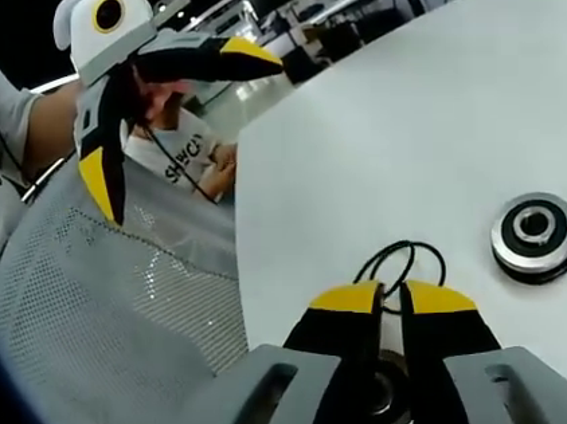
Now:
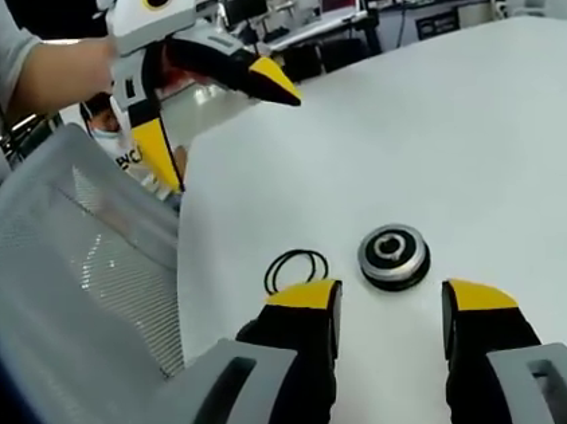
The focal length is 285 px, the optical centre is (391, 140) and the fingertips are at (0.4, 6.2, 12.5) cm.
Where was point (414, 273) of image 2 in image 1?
[565, 260]
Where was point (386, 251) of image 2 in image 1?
[530, 232]
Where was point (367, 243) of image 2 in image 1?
[502, 221]
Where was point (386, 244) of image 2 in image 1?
[528, 222]
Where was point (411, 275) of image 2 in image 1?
[562, 262]
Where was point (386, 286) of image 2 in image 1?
[527, 278]
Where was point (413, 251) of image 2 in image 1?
[565, 231]
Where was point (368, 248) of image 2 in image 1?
[505, 229]
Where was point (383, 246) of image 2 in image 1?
[525, 224]
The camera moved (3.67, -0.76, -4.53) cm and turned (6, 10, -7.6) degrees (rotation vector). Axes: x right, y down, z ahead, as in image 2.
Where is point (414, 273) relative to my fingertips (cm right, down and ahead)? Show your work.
Match in image 1: (565, 260)
Lens distortion: too large to triangulate
Estimated depth ≈ 15.2 cm
Right of the camera ≈ 1.3 cm
Down from the camera ≈ 7.8 cm
From the fingertips = (right, down, depth) - fingertips = (1.3, 7.8, 15.2) - (0.4, 6.2, 12.5) = (0.9, 1.6, 2.7) cm
Between the fingers? no
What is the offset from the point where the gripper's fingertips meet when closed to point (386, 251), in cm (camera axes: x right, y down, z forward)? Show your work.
Match in image 1: (530, 232)
Lens distortion: too large to triangulate
Estimated depth ≈ 16.1 cm
Right of the camera ≈ -0.3 cm
Down from the camera ≈ 6.7 cm
From the fingertips = (right, down, depth) - fingertips = (-0.3, 6.7, 16.1) - (0.4, 6.2, 12.5) = (-0.7, 0.5, 3.6) cm
Between the fingers? no
